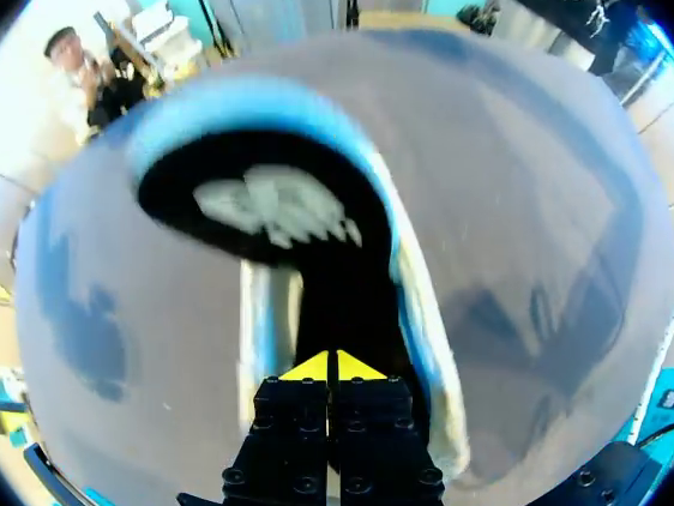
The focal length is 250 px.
For this image, determine the depth of point (546, 324).
=> 15.9 cm
Let me check the distance from point (427, 196) to point (507, 258).
=> 8.6 cm
In this picture, how far from the camera is point (427, 196)?
=> 19.0 cm
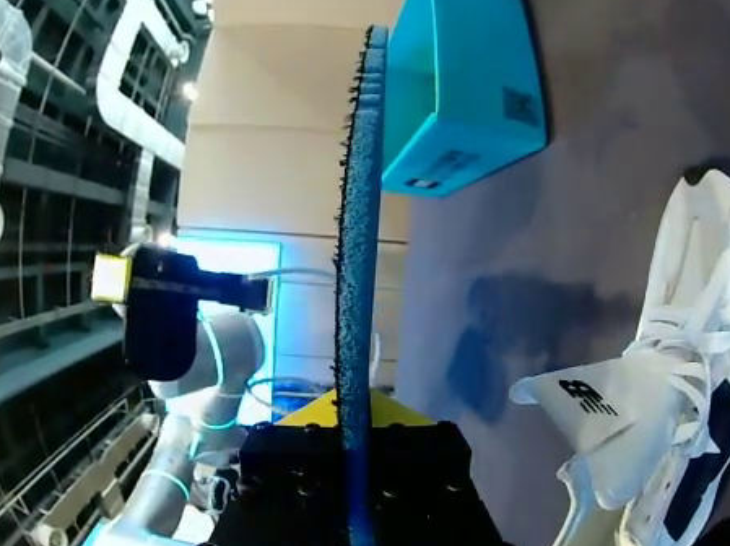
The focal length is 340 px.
For this image, determine the depth of point (178, 33).
=> 447.8 cm
Let me check the distance from point (230, 218) to point (275, 5).
=> 143.0 cm
In this picture, how far from the camera is point (230, 218)?
=> 189.3 cm
